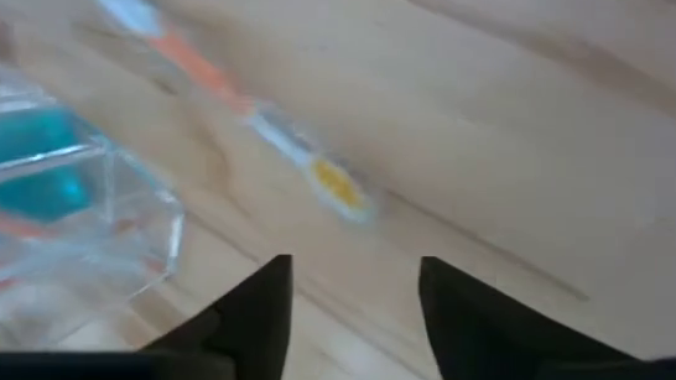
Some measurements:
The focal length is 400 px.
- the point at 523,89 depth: 0.121 meters
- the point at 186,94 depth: 0.188 meters
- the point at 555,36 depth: 0.113 meters
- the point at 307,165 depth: 0.167 meters
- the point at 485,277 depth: 0.144 meters
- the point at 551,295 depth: 0.135 meters
